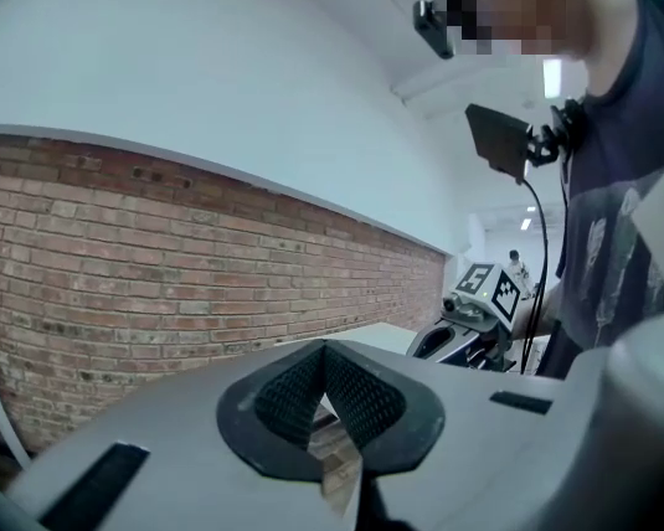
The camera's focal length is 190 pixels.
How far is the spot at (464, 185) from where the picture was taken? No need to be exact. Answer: Estimated at 94 inches.
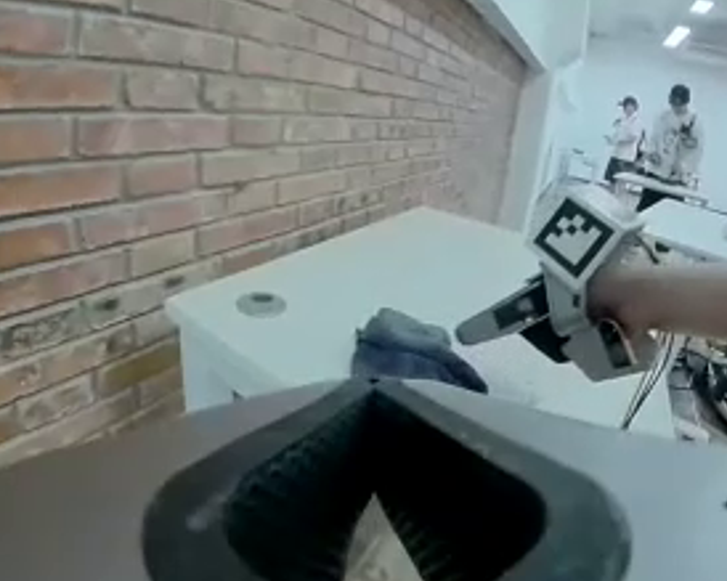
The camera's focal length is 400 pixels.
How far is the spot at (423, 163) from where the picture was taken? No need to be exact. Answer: Estimated at 49 inches.
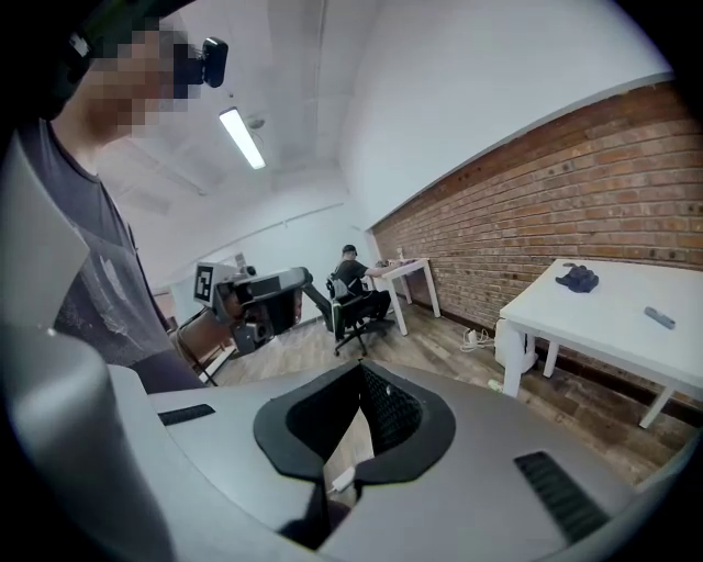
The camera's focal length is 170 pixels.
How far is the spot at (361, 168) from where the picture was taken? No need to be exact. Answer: Estimated at 90 inches.
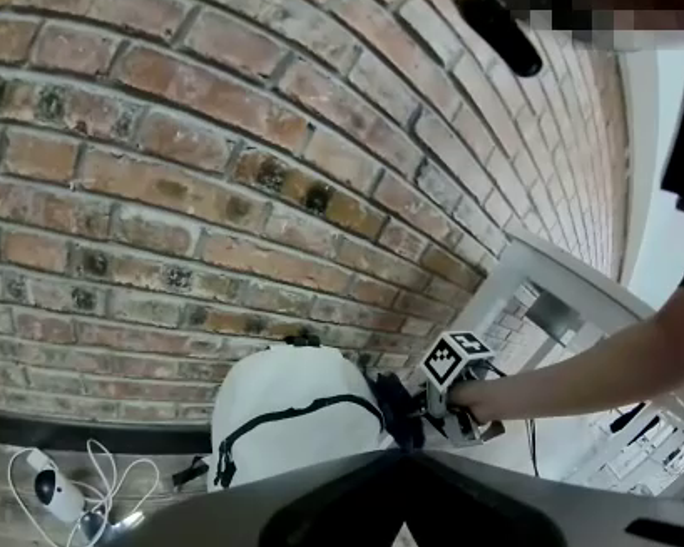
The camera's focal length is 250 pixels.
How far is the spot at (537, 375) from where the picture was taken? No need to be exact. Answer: Estimated at 9 inches.
